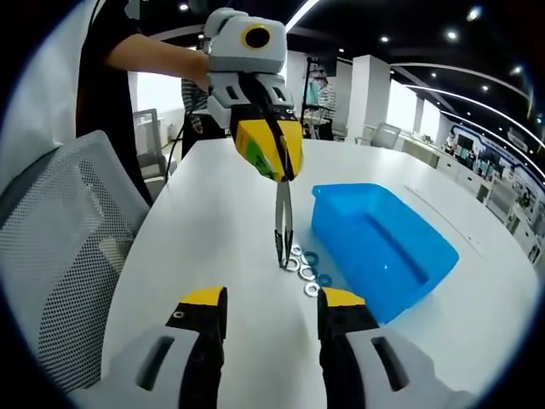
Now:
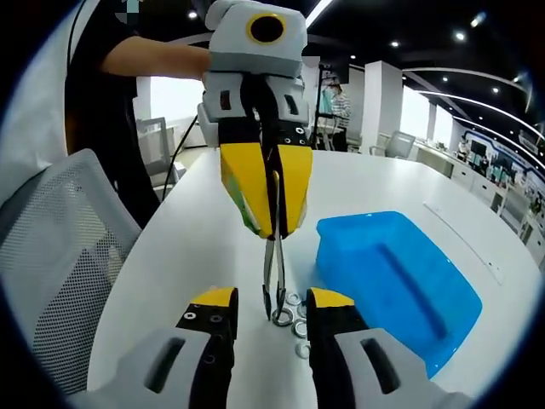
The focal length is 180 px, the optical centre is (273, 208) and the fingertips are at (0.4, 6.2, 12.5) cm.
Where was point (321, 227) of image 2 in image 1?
[316, 191]
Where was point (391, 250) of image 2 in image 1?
[376, 218]
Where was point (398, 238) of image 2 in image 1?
[382, 207]
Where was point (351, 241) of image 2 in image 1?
[342, 206]
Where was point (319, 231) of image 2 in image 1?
[314, 193]
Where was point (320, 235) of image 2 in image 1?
[315, 197]
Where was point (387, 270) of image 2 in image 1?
[374, 234]
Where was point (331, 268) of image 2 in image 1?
[326, 228]
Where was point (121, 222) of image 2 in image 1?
[131, 202]
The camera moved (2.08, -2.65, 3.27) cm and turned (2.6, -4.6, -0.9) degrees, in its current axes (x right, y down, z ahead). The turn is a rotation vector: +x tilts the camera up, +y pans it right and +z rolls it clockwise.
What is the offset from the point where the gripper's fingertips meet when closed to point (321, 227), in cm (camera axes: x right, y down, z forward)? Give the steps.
In image 1: (316, 191)
Lens distortion: small
Without the rotation = (316, 191) rotated by (-2.6, 4.6, 0.9) degrees = (332, 200)
Shift in y = 200 − 227 = -27 px
Pixels from centre = 200 − 208 = -8 px
Depth = (focal length × move down − pixels from centre × move ahead) ÷ shift = (180 × (-2.65) − (-8) × 3.27) ÷ (-27) = (-477 − (-26.16)) ÷ (-27) = -450.84 ÷ (-27) = 16.7 cm
Right of the camera ≈ 4.6 cm
Down from the camera ≈ 1.8 cm
From the fingertips = (right, down, depth) − fingertips = (4.6, 1.8, 16.7) − (0.4, 6.2, 12.5) = (4.2, -4.4, 4.2) cm
Would the fingertips close on that exact spot? no
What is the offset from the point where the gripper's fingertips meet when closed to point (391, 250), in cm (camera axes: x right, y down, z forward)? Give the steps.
In image 1: (376, 218)
Lens distortion: too large to triangulate
Estimated depth ≈ 19.2 cm
Right of the camera ≈ 15.2 cm
Down from the camera ≈ 5.4 cm
From the fingertips = (right, down, depth) − fingertips = (15.2, 5.4, 19.2) − (0.4, 6.2, 12.5) = (14.8, -0.8, 6.7) cm
Would the fingertips close on that exact spot? no
